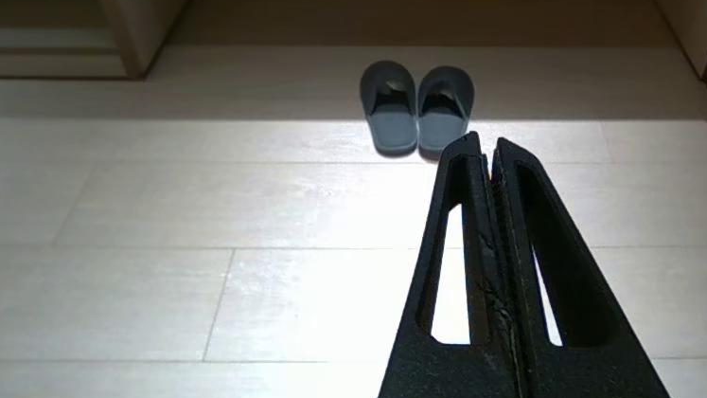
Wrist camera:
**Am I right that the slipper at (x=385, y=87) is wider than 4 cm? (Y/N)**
Y.

